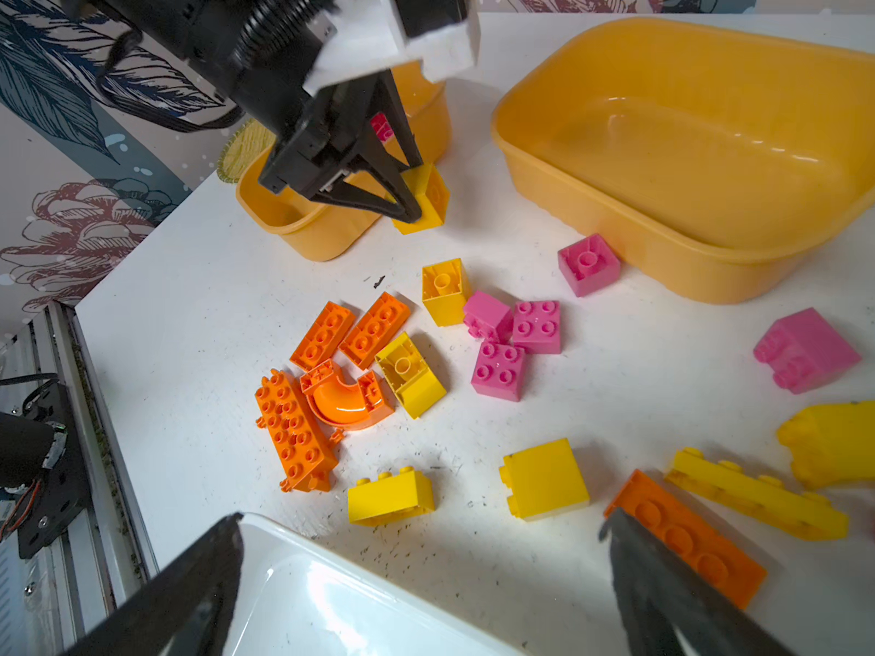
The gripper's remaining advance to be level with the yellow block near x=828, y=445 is 64 mm.
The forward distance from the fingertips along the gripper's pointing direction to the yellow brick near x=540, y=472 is 86 mm.
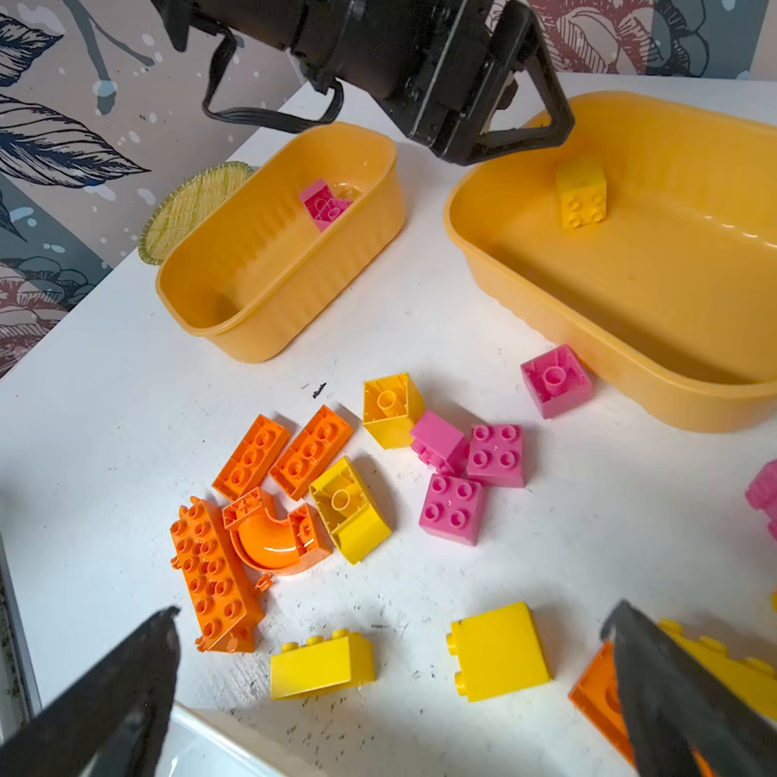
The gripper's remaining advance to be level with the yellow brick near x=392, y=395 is 196 mm.
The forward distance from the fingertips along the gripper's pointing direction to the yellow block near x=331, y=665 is 79 mm.
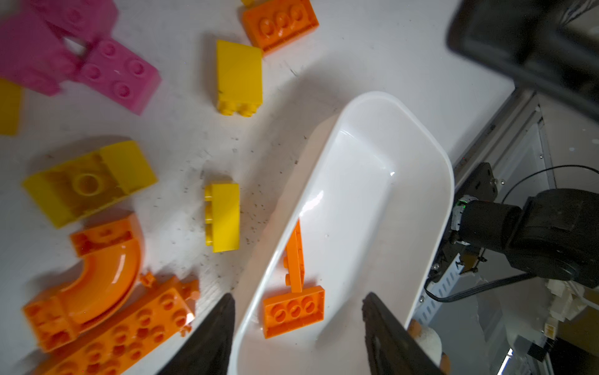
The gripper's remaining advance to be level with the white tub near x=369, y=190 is 160 mm.
